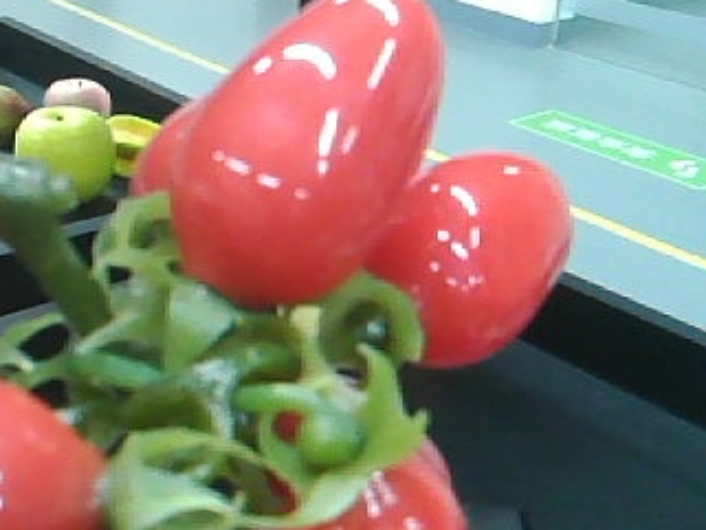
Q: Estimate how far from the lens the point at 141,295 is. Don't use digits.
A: ten centimetres
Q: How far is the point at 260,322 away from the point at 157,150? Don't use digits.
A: three centimetres
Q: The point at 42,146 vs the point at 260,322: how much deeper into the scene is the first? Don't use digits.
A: one hundred two centimetres
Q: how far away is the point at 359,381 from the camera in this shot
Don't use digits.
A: eleven centimetres
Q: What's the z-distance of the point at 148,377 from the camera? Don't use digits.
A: ten centimetres
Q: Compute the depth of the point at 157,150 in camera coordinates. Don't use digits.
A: twelve centimetres
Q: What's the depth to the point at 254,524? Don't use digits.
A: nine centimetres
